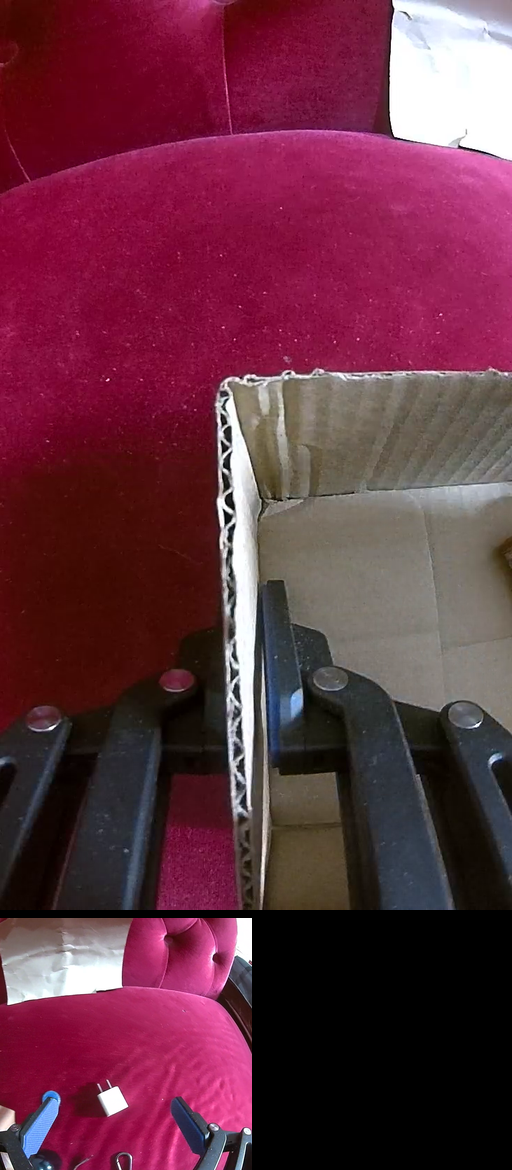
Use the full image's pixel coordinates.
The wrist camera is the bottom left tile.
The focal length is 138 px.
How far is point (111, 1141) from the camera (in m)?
0.157
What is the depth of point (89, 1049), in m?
0.217
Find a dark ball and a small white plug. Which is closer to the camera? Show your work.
Dark ball: at (46, 1164), depth ≈ 10.5 cm
Small white plug: at (112, 1101), depth ≈ 16.0 cm
Comparison: 10.5 < 16.0
Closer: dark ball
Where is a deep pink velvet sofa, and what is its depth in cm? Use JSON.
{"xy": [140, 1041], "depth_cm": 23.0}
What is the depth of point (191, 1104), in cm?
18.6
